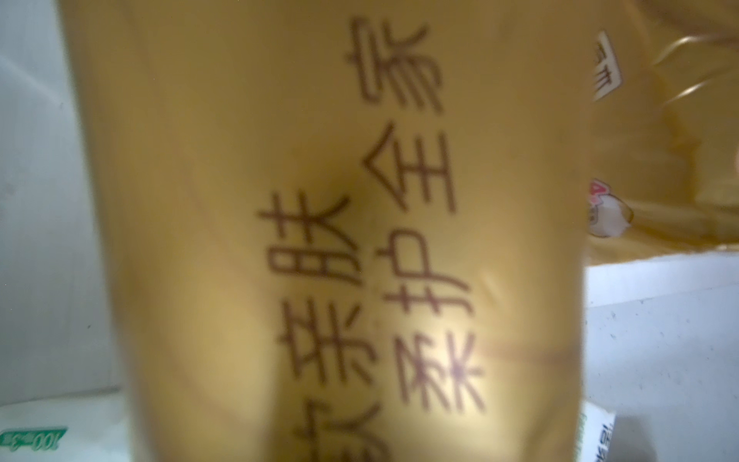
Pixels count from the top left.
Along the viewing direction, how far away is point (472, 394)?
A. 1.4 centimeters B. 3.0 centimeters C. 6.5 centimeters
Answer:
C
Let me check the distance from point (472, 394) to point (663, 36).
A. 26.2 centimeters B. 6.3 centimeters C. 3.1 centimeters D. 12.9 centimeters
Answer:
D
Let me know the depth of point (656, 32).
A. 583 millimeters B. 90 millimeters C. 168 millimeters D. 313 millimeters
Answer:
B
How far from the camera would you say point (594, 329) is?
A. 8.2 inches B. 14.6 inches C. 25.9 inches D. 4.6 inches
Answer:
A
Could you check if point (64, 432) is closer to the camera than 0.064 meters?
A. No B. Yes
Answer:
A
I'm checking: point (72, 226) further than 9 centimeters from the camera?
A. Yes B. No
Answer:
A
